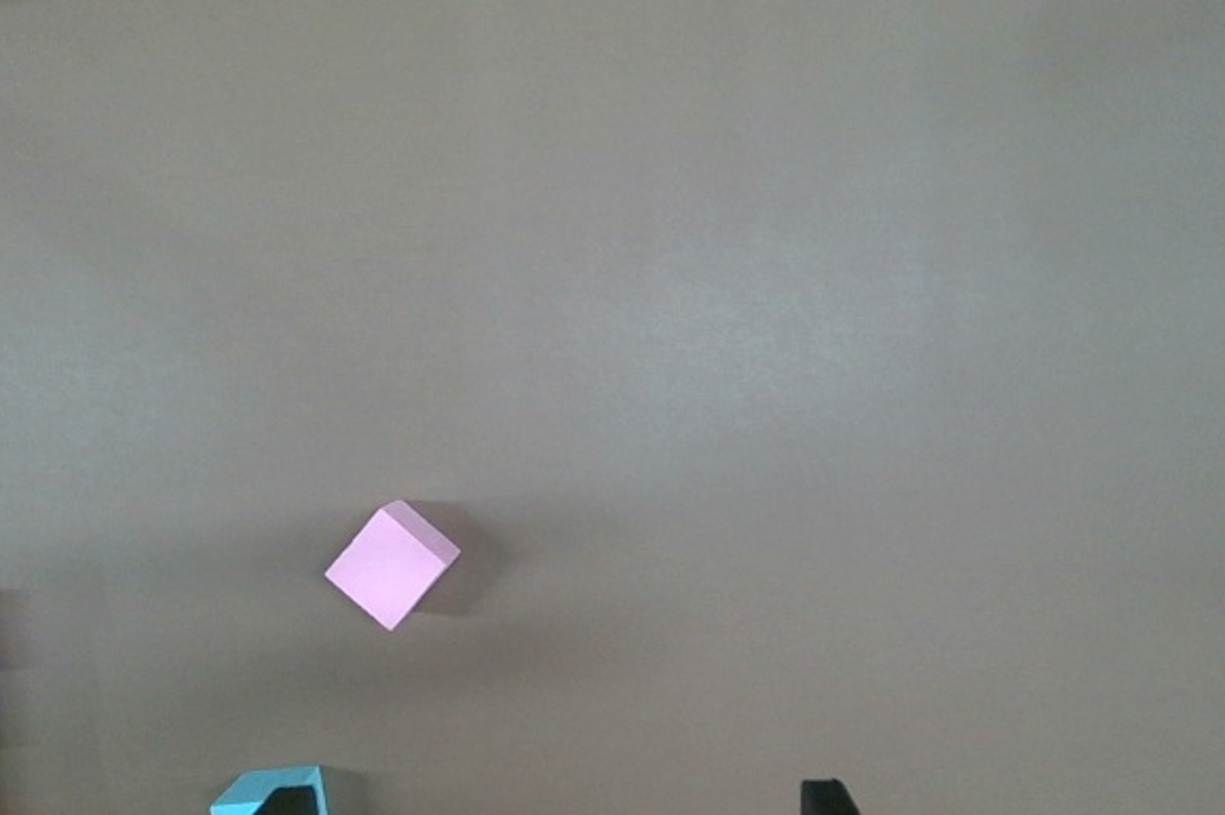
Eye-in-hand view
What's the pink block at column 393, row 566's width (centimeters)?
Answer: 7.3
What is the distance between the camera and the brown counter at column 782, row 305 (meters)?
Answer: 0.590
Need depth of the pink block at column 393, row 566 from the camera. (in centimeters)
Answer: 54.9
